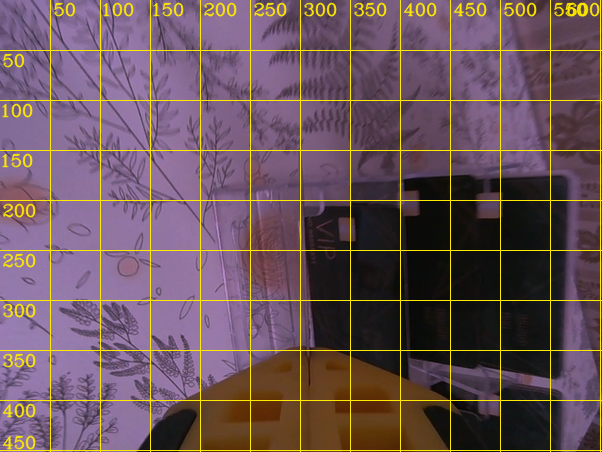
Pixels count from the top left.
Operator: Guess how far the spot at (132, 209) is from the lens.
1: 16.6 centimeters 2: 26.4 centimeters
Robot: 1
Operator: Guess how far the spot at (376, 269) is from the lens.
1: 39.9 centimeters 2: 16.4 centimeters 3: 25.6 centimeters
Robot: 2
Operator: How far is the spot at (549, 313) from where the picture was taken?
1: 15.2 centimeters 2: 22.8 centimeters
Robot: 1
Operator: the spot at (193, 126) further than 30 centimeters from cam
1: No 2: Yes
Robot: 1
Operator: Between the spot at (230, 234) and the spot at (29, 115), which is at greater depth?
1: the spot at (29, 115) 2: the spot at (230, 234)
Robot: 2
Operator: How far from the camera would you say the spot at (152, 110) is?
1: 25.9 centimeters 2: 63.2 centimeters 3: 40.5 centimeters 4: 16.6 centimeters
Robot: 4
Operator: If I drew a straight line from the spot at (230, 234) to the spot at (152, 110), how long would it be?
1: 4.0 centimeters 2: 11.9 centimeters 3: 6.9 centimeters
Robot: 3
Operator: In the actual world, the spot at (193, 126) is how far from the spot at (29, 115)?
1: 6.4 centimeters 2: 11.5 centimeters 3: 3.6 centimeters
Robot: 1
